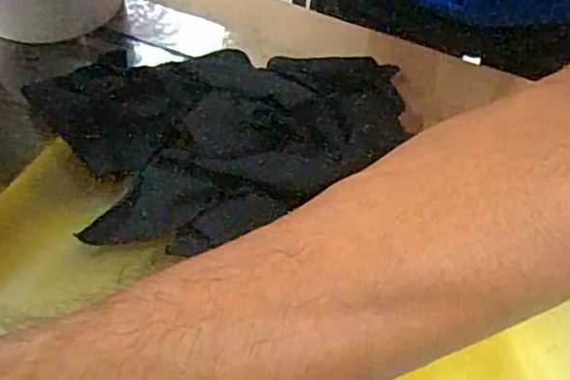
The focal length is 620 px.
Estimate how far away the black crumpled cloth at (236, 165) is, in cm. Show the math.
Opposite edges: (78, 232), (404, 109)
Actual size: about 17.3 cm
Apparent size = sqrt((404 - 78)^2 + (232 - 109)^2) = 348 px
Distance = focal length * actual size / apparent size = 620 * 17.3 / 348 = 30.8 cm
